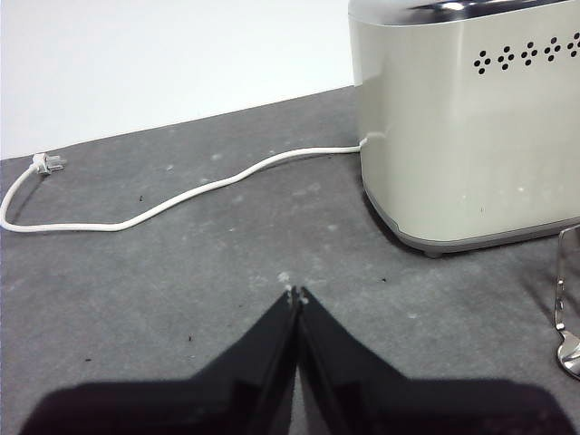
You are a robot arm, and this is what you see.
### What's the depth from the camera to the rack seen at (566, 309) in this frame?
Around 25.8 centimeters.

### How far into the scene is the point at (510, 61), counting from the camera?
Around 22.7 centimeters.

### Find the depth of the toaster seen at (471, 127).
Around 24.7 centimeters.

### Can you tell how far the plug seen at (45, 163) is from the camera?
Around 62.2 centimeters.

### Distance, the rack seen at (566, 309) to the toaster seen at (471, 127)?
Around 12.9 centimeters.

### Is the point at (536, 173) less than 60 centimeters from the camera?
Yes.

